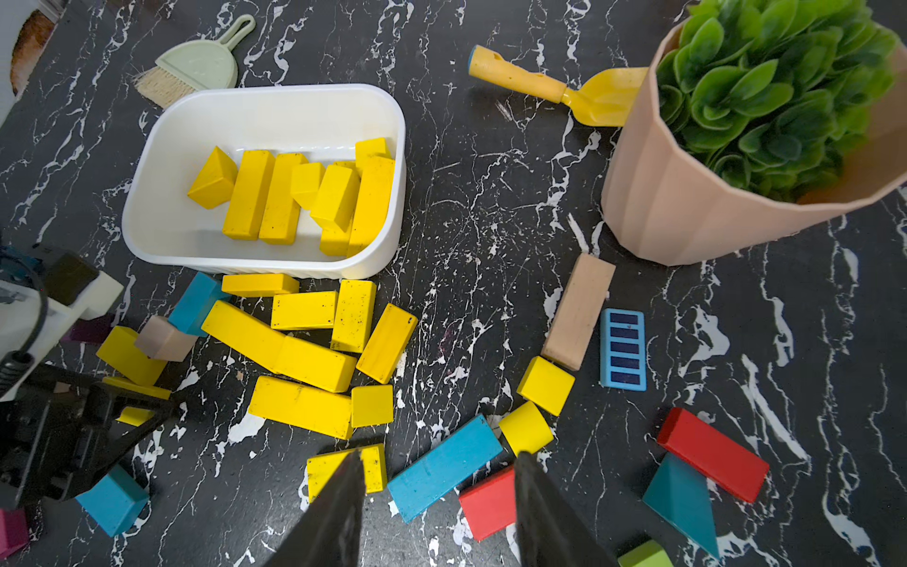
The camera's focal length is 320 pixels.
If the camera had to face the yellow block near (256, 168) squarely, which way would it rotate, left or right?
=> Left.
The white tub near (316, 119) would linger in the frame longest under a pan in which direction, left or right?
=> Left.
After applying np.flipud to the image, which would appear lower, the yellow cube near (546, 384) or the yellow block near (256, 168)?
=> The yellow block.
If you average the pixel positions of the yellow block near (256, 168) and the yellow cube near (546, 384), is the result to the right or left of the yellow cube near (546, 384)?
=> Left.
